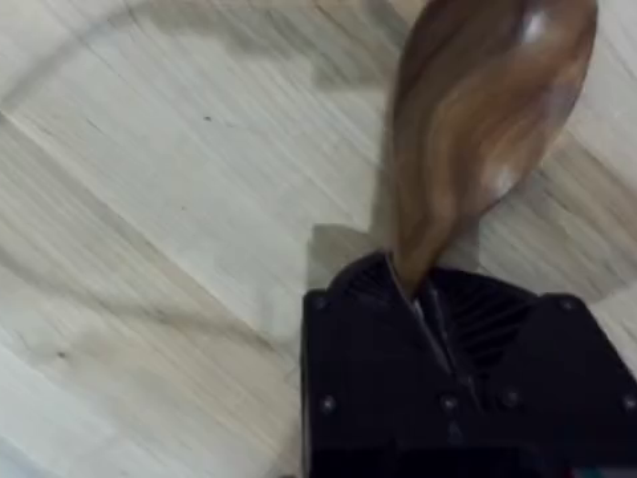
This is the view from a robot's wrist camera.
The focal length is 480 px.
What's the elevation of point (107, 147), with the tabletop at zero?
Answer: about 0 mm
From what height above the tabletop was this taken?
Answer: about 201 mm
